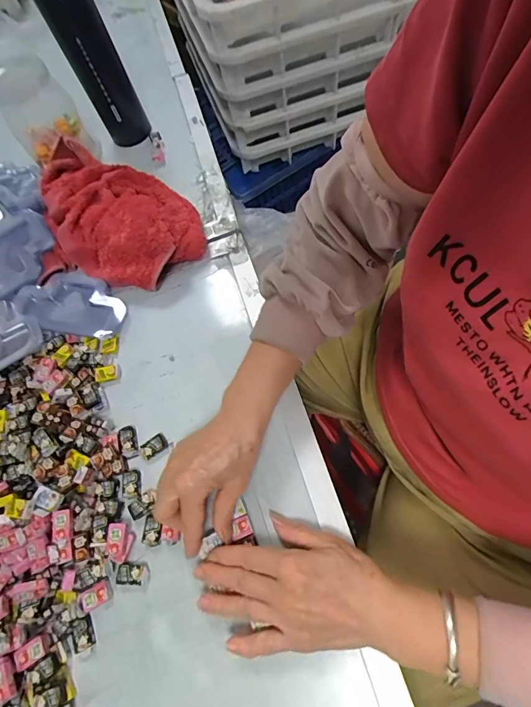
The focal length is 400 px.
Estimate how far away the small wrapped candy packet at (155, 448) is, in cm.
41.5
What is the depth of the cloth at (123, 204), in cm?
51.7
